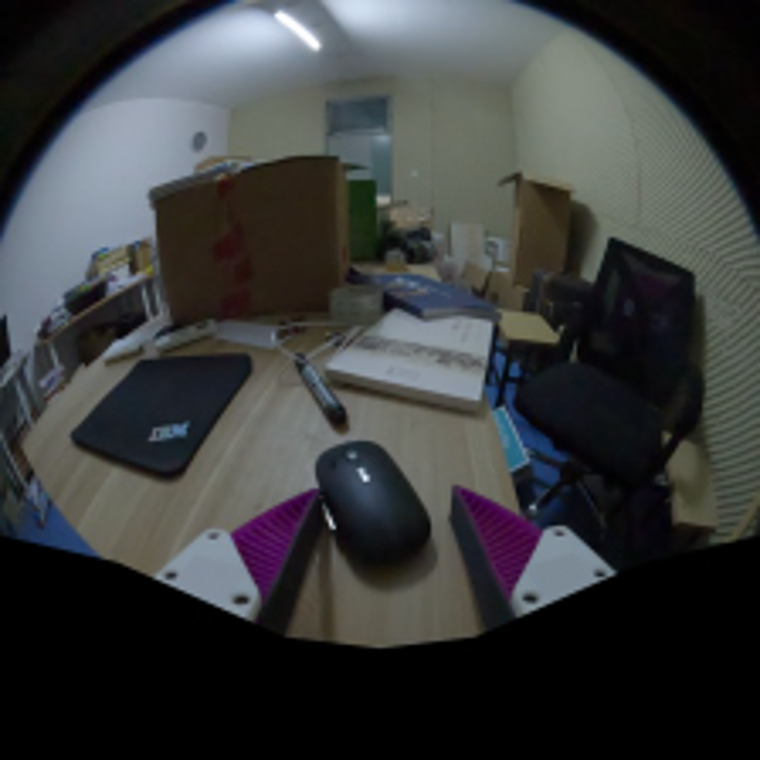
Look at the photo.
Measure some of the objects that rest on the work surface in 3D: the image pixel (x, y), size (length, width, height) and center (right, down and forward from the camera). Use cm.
1. black computer mouse: [378, 514]; [8.1, 5.2, 3.8]; [-0.7, 8.0, 17.5] cm

